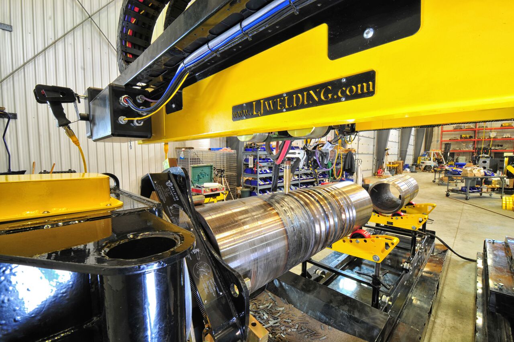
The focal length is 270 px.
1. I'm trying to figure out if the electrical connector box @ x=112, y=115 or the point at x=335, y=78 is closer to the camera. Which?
The point at x=335, y=78
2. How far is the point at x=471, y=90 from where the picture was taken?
44.9 cm
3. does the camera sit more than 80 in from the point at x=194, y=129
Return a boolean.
False
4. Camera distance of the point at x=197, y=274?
76.2 cm
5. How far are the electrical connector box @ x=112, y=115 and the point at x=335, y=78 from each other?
75.1 cm
